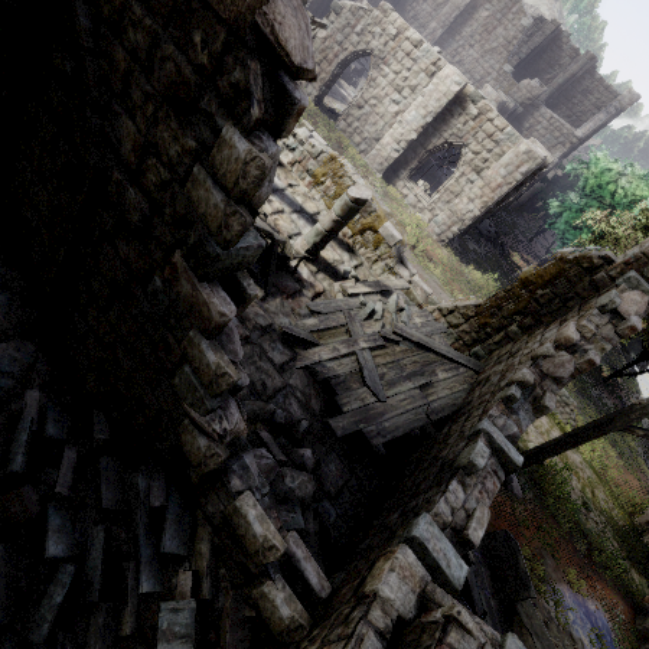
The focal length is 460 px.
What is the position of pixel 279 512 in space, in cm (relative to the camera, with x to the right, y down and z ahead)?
(-63, 249, 615)

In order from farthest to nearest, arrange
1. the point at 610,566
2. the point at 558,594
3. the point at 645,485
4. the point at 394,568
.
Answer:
the point at 645,485 > the point at 610,566 > the point at 558,594 > the point at 394,568

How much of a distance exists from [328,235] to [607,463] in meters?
16.8

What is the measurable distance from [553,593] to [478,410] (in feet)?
22.4

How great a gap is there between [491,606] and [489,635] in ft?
18.6

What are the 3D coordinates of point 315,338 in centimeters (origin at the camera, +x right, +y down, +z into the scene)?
(-26, 29, 1001)

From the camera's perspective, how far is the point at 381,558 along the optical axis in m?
5.00

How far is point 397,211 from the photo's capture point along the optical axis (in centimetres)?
2343

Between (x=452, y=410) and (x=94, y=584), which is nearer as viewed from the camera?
(x=94, y=584)

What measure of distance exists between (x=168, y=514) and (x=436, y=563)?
3248 mm

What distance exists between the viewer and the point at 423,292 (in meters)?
13.7

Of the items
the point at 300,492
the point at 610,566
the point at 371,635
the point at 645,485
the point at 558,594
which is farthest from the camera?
the point at 645,485

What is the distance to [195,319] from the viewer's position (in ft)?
13.9

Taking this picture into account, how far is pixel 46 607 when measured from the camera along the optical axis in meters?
4.09

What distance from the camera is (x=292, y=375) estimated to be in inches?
353

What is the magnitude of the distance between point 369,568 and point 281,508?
1610 millimetres

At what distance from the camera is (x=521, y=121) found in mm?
39199

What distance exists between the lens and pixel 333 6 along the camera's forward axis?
23.7 m

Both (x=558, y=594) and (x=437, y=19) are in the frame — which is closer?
(x=558, y=594)

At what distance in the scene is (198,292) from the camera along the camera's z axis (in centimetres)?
410

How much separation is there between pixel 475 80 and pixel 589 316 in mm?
36904

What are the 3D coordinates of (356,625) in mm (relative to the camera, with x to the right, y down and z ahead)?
(256, 2626, 4165)

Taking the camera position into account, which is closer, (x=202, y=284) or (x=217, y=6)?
(x=217, y=6)
